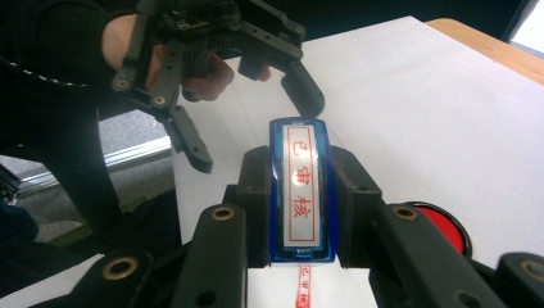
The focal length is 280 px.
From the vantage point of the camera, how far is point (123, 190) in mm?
1207

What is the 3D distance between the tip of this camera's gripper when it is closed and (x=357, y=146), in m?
0.237

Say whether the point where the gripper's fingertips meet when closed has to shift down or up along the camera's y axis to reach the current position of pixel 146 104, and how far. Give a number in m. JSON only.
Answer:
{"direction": "up", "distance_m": 0.036}

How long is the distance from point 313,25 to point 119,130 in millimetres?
1189

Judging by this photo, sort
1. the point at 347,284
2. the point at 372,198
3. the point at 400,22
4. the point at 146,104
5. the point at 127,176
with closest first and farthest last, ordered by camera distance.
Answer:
the point at 372,198
the point at 146,104
the point at 347,284
the point at 400,22
the point at 127,176

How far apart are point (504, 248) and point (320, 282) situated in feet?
0.529

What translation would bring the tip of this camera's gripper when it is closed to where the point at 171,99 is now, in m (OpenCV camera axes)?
(-0.068, -0.039, 0.053)

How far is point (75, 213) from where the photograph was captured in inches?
45.36

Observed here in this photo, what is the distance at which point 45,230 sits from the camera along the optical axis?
1100mm

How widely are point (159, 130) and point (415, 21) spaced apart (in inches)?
49.97

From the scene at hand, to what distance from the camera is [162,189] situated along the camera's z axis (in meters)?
1.202

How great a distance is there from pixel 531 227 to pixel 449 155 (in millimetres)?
95

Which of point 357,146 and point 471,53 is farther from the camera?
point 471,53

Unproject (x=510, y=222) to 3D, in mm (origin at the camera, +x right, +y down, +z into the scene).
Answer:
(216, 63, 251)

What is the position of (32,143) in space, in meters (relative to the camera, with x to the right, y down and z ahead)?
(-0.311, -0.014, 0.361)

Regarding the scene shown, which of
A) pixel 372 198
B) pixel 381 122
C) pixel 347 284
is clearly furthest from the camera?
pixel 381 122

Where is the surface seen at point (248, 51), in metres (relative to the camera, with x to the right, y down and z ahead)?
(-0.017, -0.074, 0.204)

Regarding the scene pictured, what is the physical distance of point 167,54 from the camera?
173 mm

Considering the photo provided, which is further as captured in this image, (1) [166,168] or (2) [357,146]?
(1) [166,168]

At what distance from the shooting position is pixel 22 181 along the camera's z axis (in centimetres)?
128.1

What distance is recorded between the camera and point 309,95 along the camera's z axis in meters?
0.211

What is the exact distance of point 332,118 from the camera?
36.7 cm

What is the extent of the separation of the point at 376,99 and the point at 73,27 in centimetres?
34.9

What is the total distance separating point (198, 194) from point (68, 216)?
115.9 cm

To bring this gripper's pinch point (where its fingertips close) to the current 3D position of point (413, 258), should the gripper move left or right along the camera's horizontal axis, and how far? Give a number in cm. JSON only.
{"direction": "right", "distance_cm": 1.9}

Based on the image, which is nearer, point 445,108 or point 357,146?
point 357,146

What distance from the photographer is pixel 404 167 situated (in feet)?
0.995
